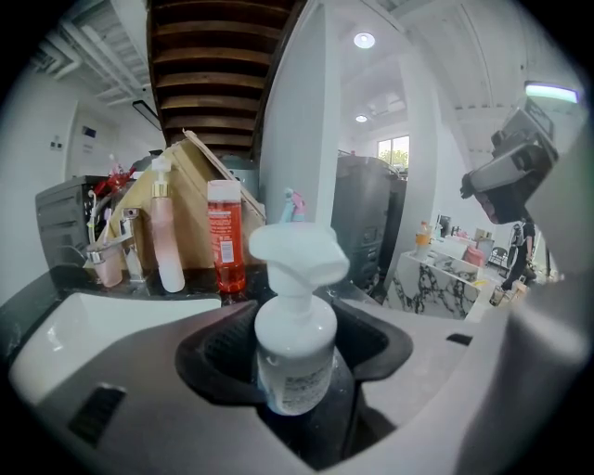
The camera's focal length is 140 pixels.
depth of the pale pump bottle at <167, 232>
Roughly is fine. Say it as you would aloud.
Twenty-one centimetres
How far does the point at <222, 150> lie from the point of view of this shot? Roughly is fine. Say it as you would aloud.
One hundred eighty-two centimetres
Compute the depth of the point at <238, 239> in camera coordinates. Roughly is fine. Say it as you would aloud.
Twenty-five centimetres
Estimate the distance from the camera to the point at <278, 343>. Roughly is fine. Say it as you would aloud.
Six centimetres
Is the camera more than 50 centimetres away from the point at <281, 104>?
Yes
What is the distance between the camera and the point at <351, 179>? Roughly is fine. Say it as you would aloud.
Seventy-eight centimetres
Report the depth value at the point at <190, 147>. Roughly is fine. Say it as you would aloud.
Twenty-one centimetres
